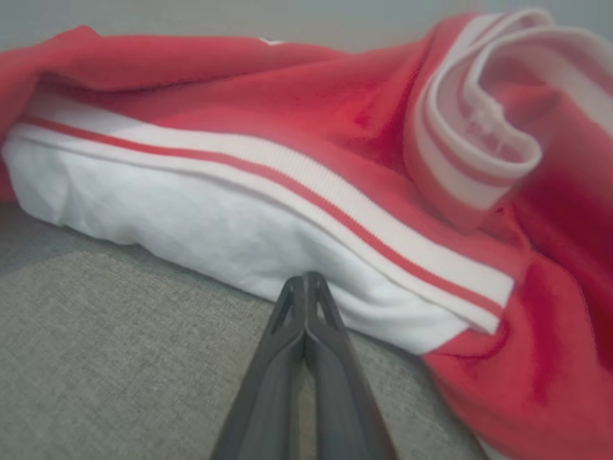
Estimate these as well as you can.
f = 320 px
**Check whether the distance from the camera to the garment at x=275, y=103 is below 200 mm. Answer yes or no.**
Yes

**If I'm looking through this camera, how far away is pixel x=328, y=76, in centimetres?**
It's roughly 10.4 cm from the lens.

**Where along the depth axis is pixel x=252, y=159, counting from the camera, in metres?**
About 0.094 m from the camera.

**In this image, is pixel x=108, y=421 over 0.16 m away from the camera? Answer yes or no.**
No

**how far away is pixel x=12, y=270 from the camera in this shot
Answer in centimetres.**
Somewhere near 11.1 cm.

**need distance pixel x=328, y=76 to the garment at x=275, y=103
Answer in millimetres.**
About 19 mm apart.

